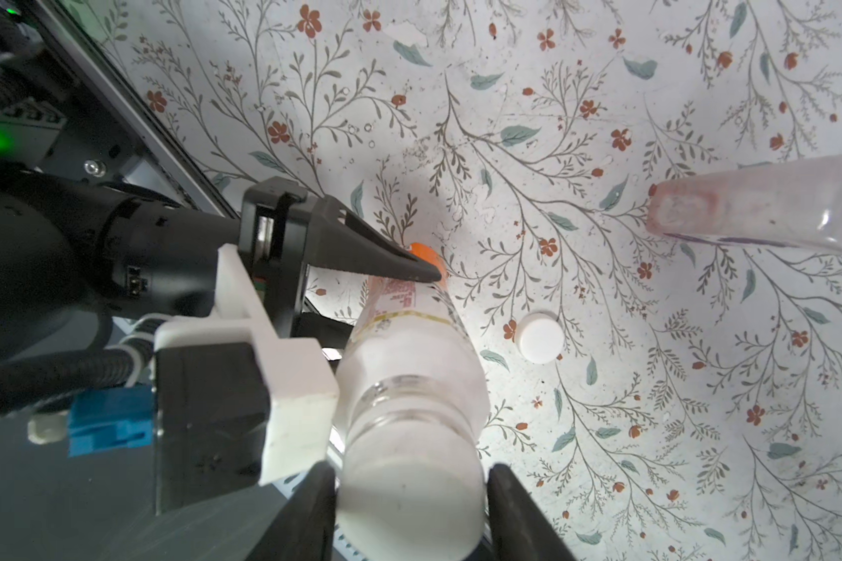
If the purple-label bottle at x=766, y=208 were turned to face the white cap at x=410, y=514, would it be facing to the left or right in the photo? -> left
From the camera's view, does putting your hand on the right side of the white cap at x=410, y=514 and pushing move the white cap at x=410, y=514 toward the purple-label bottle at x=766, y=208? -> no
